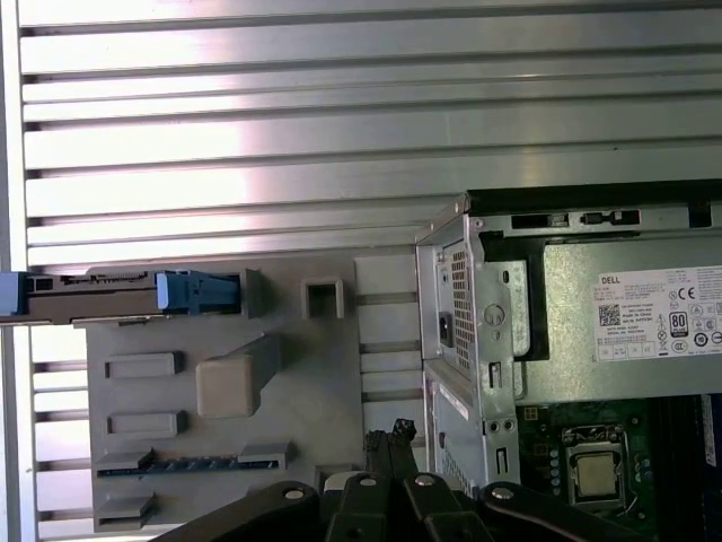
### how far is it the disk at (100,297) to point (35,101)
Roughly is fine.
Just about 267 mm.

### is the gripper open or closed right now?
the gripper looks closed, with its dark fingertips together.

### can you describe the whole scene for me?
an opened dell desktop computer sits on the right of a ribbed metal table, with its power supply label and part of its green circuit board showing. on the left is a grey fixture holding a drive in a blue caddy, a beige block and a few empty slots. a dark robot gripper reaches in from the bottom.

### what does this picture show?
it shows an opened dell computer next to a grey holder with parts on it, on a slotted metal table, with a black gripper at the bottom edge.

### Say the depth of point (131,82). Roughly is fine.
369 mm or so.

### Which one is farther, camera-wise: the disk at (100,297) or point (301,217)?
Point (301,217) is the farther one.

